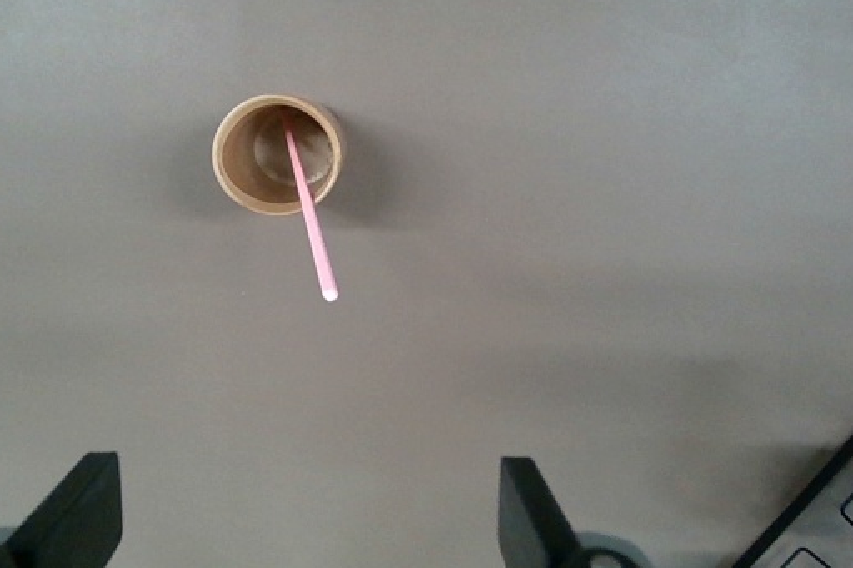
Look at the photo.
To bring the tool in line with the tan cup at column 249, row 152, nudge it left.
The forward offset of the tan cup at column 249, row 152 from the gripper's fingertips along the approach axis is 35.9cm.
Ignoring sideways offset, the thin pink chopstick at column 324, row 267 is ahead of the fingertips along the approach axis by 20.0cm.
